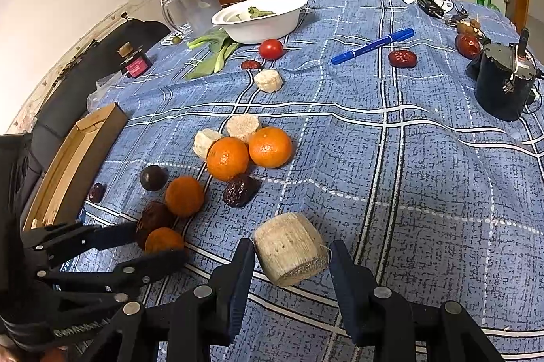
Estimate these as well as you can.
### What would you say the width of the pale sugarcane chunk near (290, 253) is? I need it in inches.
approximately 1.3in

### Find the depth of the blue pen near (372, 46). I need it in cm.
approximately 25.1cm

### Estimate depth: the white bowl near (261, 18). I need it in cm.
approximately 26.5cm

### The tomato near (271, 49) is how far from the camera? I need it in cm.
approximately 27.5cm

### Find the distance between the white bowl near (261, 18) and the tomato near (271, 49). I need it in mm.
approximately 50mm

